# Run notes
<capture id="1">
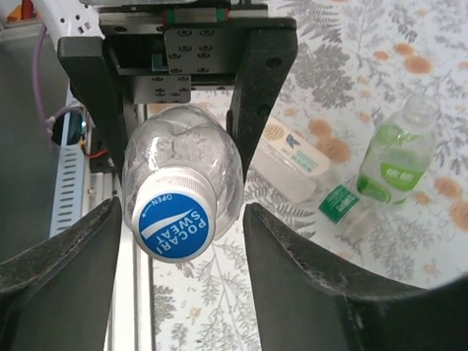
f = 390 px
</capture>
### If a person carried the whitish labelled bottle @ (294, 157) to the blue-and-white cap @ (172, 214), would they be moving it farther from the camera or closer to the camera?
closer

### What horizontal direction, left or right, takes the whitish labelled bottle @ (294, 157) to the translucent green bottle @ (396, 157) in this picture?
right

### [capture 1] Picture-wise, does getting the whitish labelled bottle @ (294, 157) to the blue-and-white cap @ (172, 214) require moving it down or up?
down

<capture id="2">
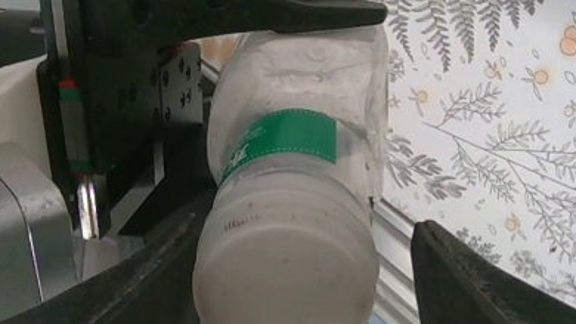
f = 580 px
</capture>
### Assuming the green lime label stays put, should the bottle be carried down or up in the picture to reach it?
up

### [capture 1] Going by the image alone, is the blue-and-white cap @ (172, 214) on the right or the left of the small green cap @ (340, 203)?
left

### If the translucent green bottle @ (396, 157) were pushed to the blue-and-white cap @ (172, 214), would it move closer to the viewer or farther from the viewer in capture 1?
closer

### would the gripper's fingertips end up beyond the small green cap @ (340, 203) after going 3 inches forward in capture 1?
no

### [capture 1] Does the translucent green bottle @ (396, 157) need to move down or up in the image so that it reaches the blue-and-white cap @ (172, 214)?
down

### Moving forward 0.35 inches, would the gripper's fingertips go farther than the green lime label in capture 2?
no

